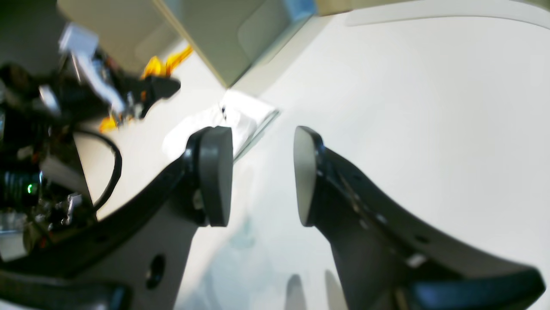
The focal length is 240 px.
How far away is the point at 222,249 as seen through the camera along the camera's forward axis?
12.88 inches

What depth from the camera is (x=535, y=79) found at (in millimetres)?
267

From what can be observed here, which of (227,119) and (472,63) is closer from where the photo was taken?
(472,63)

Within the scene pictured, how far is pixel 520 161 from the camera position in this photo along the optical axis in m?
0.232

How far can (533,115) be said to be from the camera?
248mm

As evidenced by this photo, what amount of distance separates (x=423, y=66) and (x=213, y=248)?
0.405m

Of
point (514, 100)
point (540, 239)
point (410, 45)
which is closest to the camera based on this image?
point (540, 239)

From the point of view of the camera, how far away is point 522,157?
23.3cm

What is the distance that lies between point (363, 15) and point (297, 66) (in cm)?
17.2

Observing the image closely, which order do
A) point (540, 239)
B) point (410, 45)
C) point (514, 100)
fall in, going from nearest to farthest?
point (540, 239)
point (514, 100)
point (410, 45)

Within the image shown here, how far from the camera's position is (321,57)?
0.465 metres

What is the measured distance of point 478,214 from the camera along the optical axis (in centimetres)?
22.4

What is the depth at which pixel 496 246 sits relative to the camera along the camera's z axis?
0.675 feet

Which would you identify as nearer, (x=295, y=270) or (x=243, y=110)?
(x=295, y=270)

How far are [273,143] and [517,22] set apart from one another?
384 millimetres

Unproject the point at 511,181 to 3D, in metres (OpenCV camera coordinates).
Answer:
(0.231, 0.025, 0.227)

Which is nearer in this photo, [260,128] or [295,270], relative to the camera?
[295,270]

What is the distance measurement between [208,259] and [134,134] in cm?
50.2

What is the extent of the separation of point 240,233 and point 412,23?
0.451 m

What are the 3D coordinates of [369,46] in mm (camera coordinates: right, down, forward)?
(169, -195, 423)

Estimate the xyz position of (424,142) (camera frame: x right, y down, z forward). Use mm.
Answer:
(181, -16, 285)

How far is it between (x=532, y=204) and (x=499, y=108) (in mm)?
117

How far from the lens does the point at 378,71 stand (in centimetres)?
38.0
